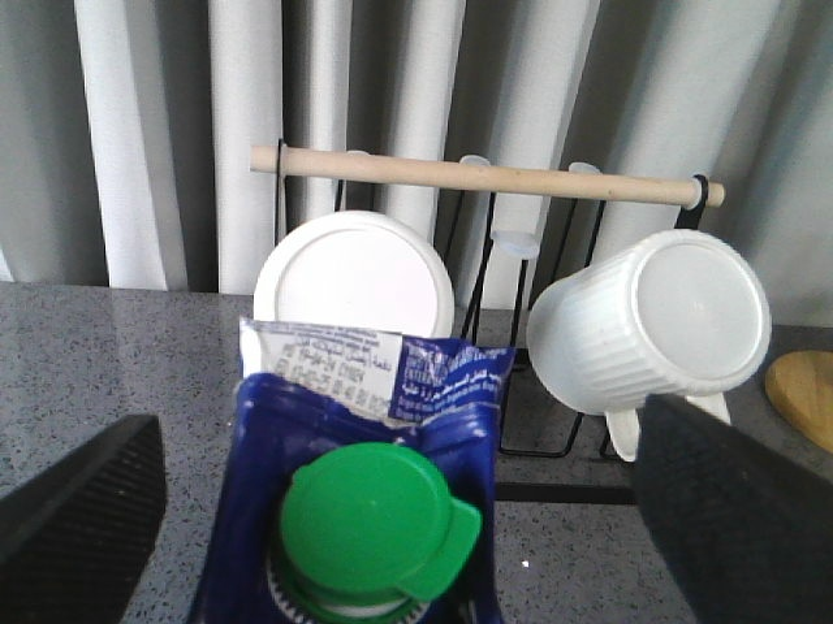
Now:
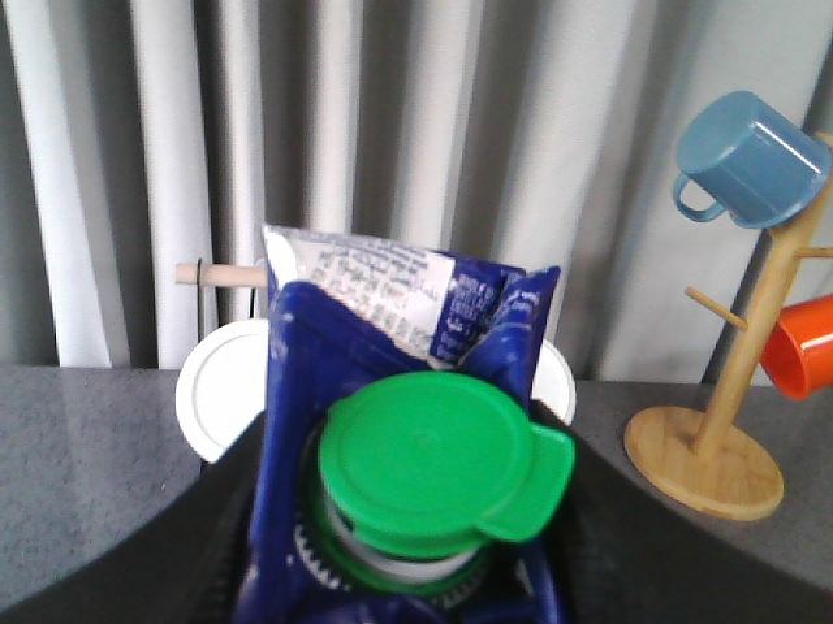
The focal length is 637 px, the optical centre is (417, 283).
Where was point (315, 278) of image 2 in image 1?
moved
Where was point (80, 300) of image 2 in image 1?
[130, 209]
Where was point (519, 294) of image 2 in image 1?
moved
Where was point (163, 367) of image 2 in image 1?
[224, 290]
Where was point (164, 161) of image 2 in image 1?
[228, 34]
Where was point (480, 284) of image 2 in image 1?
moved
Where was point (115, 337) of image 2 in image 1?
[170, 255]
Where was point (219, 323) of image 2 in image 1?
hidden
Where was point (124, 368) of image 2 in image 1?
[181, 291]
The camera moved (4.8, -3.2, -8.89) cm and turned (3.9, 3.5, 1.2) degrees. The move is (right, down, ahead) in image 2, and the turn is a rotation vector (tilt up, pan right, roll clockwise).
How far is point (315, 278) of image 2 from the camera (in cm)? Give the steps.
In image 1: it moved, so can't triangulate
Estimated depth ≈ 9.5 cm
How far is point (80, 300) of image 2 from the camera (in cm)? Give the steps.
In image 1: (130, 209)
Lens distortion: small
Corrected for the turn = (130, 209) rotated by (-3.9, -3.5, -1.2) degrees = (82, 258)
Parallax in y = 258 − 300 = -42 px
Pixels from centre = 258 − 283 = -25 px
Depth = (focal length × move down − pixels from centre × move ahead) ÷ parallax = (637 × (-3.2) − (-25) × (-8.89)) ÷ (-42) = (-2038.4 − 222.25) ÷ (-42) = -2260.65 ÷ (-42) = 53.8 cm
